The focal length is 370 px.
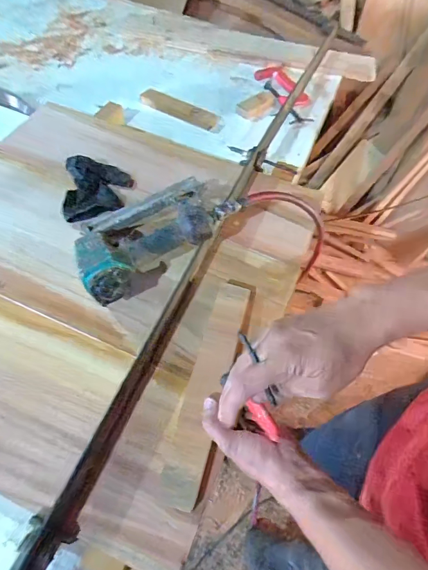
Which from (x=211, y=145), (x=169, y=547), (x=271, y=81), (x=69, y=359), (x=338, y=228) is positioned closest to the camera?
(x=169, y=547)

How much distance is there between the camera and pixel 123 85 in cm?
95.0

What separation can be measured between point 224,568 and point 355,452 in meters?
0.640

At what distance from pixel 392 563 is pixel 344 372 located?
171mm

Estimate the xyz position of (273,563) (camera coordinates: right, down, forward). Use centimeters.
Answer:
(15.6, 72.9, 96.5)

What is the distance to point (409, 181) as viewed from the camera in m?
1.584

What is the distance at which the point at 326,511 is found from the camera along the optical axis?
36.3 cm

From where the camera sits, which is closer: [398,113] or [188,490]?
[188,490]

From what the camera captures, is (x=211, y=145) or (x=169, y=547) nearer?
(x=169, y=547)

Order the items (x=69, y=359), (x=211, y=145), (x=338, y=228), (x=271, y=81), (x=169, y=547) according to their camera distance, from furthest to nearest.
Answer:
(x=338, y=228), (x=271, y=81), (x=211, y=145), (x=69, y=359), (x=169, y=547)

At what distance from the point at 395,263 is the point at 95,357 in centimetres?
154.2

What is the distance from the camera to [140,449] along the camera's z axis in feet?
1.472

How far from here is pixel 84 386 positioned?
477mm

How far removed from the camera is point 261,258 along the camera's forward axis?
61.2cm

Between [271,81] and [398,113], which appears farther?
[398,113]

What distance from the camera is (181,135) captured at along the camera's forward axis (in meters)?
0.856

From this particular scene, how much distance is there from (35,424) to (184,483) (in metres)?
0.196

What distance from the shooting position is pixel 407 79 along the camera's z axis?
1.720 meters

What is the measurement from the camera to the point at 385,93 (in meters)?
1.725

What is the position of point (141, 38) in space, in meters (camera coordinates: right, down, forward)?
(-0.206, -0.703, 1.048)

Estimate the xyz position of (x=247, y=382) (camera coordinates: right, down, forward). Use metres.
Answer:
(0.028, 0.081, 0.305)

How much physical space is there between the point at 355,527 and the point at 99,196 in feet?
1.893

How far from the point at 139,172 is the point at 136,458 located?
0.486 metres
